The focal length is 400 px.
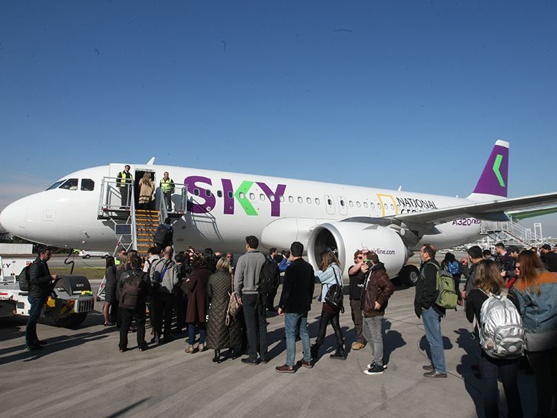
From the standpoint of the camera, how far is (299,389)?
168 inches

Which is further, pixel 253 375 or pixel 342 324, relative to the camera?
pixel 342 324

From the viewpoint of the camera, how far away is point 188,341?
20.3 ft

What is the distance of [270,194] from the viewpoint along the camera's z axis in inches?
537

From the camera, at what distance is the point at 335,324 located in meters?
5.50

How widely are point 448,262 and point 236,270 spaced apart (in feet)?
25.7

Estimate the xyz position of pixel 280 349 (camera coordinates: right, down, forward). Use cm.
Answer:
(3, 209, 597)

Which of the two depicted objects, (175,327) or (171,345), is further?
(175,327)

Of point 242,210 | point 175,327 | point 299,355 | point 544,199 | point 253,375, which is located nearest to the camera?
point 253,375

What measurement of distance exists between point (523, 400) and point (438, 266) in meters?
1.55

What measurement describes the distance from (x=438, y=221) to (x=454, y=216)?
789 mm

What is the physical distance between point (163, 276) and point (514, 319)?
514cm

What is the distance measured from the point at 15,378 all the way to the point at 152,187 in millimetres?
7272

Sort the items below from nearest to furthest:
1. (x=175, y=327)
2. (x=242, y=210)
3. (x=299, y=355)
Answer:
1. (x=299, y=355)
2. (x=175, y=327)
3. (x=242, y=210)

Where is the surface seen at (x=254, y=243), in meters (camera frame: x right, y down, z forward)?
(-0.33, 0.48, 5.57)

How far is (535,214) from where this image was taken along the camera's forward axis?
20.6 meters

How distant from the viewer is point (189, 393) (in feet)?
13.7

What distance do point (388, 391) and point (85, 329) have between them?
18.7ft

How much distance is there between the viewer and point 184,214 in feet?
38.8

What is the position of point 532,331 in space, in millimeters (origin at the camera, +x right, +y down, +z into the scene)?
(2157, 1039, 3353)

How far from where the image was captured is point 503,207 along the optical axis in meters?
11.2

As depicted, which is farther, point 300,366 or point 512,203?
point 512,203

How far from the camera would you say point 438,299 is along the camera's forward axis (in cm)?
451
